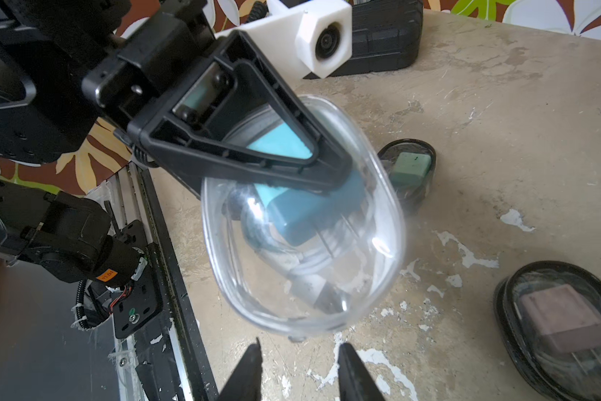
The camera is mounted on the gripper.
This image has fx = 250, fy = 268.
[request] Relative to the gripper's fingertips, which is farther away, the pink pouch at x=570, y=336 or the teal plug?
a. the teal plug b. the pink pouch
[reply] b
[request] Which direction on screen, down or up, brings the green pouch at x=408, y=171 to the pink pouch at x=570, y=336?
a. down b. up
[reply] a
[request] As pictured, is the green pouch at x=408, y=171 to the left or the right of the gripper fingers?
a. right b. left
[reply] a
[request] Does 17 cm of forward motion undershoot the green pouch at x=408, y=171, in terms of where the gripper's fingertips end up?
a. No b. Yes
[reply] b
